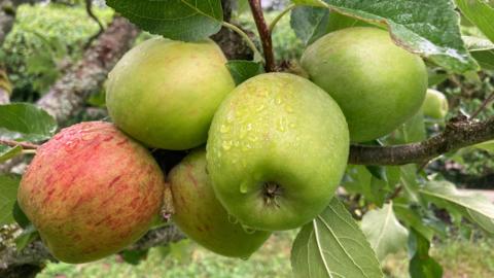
> Tell me the distance between the apple cluster seen at (x=222, y=138) and the green apple seen at (x=277, y=151).
2.8 centimetres
> Tell me the distance between the small branch seen at (x=245, y=38) and the green leaf seen at (x=384, y=232).
27.9 centimetres
> Quick one: is the green leaf seen at (x=384, y=232) under 8 centimetres wide? Write 1 for yes and 0 for no.
1
> Can you see whether the small branch seen at (x=245, y=38) or the apple cluster is farther from the camera?
the small branch
> Teleop here, how wide is the green apple seen at (x=277, y=151) so I can set the jaws?
7.2 centimetres
> Can you tell how far the green leaf seen at (x=384, y=232) is from the camera?
67.3 centimetres
